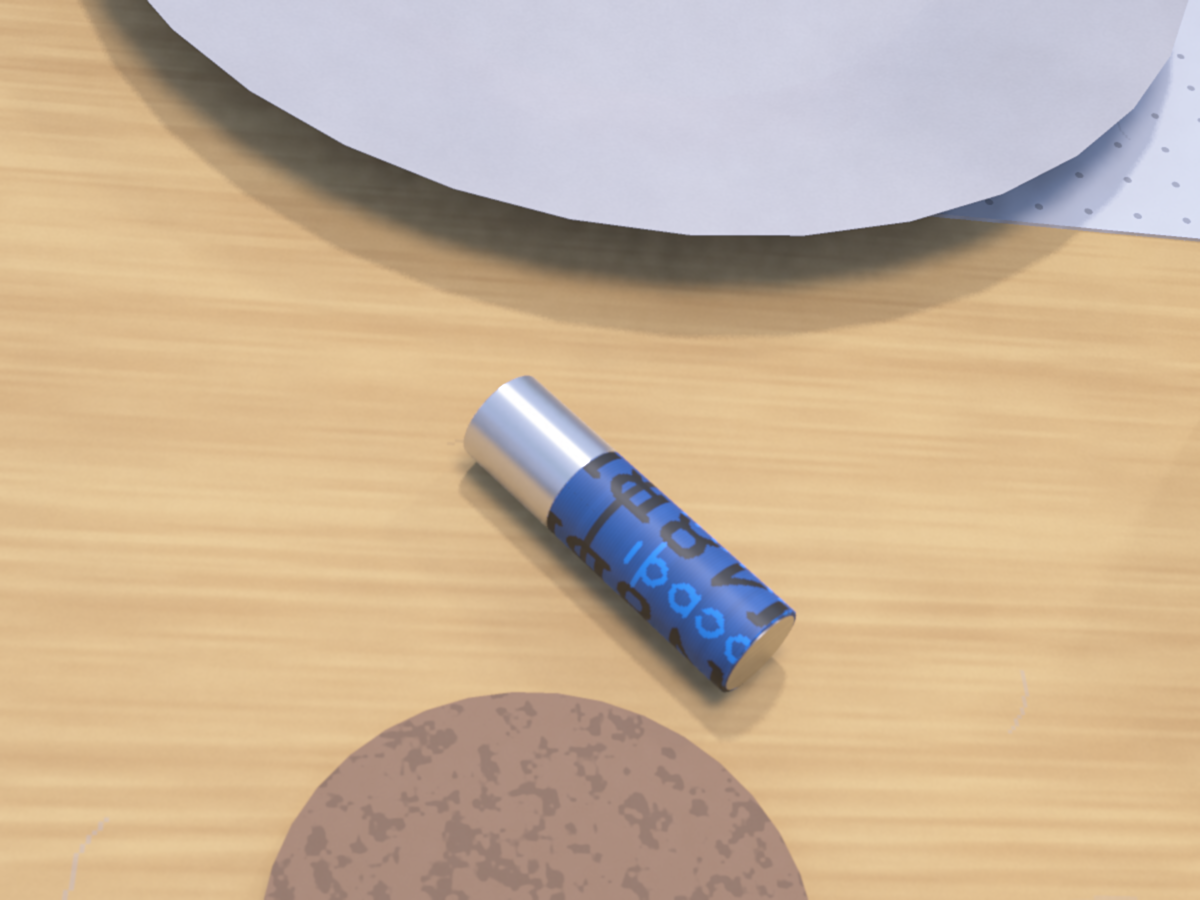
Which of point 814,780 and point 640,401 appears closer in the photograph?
point 814,780

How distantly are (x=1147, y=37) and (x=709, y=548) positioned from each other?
183 millimetres

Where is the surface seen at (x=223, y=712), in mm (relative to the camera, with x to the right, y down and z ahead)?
(-61, 43, 296)

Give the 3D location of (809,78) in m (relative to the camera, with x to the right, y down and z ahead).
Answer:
(0.047, -0.083, 0.407)

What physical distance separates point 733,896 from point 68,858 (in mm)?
102

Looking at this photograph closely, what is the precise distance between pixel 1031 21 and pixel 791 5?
0.055 metres

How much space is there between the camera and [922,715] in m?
0.315

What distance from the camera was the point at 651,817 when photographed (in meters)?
0.291

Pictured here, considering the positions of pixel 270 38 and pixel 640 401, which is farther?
pixel 270 38

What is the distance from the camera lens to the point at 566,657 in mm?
312

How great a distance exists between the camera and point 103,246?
35.3cm

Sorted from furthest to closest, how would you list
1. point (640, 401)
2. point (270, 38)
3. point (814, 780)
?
point (270, 38) → point (640, 401) → point (814, 780)

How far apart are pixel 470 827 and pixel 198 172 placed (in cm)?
15.4

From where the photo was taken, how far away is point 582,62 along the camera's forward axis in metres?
0.399

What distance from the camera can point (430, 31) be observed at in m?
0.396

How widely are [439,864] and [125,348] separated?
11.9 cm

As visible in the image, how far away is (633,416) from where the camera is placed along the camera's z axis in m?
0.347

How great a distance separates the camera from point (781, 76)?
0.406m

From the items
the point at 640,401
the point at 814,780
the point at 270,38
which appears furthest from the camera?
the point at 270,38

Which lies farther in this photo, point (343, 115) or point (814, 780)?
point (343, 115)

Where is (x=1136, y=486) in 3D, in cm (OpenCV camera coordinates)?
(10.4, 0.7, 35.4)

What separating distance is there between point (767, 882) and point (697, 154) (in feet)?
0.511

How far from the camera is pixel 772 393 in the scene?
1.165 feet
